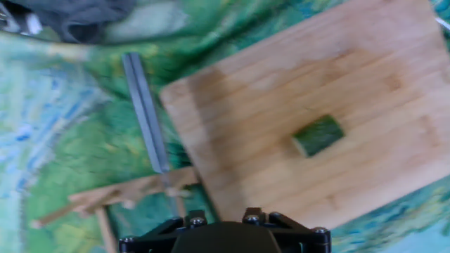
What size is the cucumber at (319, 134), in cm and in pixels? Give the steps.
True size: about 5.3 cm
Opposite edges: (297, 148), (338, 123)
Apparent size = sqrt((338 - 297)^2 + (148 - 123)^2) = 48 px
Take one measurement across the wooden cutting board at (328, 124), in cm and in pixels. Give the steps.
True size: about 23.9 cm
Opposite edges: (285, 30), (369, 211)
Apparent size = sqrt((369 - 285)^2 + (211 - 30)^2) = 200 px
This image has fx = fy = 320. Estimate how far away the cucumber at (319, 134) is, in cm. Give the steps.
Distance = focal length * true size / apparent size = 320 * 5.3 / 48 = 35.3 cm
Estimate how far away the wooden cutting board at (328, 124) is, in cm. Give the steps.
Distance = focal length * true size / apparent size = 320 * 23.9 / 200 = 38.2 cm
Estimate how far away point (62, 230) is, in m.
0.402
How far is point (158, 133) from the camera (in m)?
0.305
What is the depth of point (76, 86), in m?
0.390
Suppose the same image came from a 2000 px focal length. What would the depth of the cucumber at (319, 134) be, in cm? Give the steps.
Distance = focal length * true size / apparent size = 2000 * 5.3 / 48 = 220.8 cm
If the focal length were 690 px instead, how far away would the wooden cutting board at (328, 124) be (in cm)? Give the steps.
Distance = focal length * true size / apparent size = 690 * 23.9 / 200 = 82.5 cm
